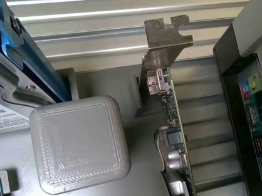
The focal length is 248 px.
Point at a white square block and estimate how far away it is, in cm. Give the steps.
Pixel: (81, 141)
Opposite edges: (34, 153), (124, 135)
Apparent size = sqrt((124 - 34)^2 + (153 - 135)^2) = 92 px
True size ≈ 2.8 cm
Distance = focal length * true size / apparent size = 248 * 2.8 / 92 = 7.5 cm
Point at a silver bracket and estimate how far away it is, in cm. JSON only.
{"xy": [165, 38], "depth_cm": 10.0}
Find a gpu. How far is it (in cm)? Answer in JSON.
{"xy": [178, 157], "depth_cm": 14.2}
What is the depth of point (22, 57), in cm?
10.1
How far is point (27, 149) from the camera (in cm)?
20.1
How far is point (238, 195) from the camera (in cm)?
23.0
